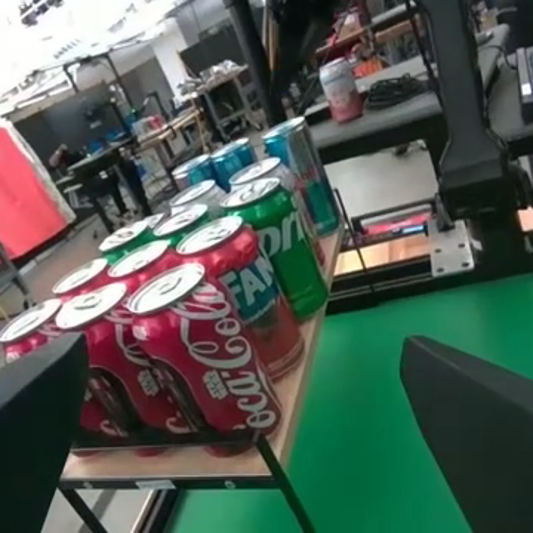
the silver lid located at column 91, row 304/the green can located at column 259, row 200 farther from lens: The green can.
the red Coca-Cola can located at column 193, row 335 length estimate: 110 millimetres.
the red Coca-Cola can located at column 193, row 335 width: 64 millimetres.
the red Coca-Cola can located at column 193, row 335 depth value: 279 millimetres.
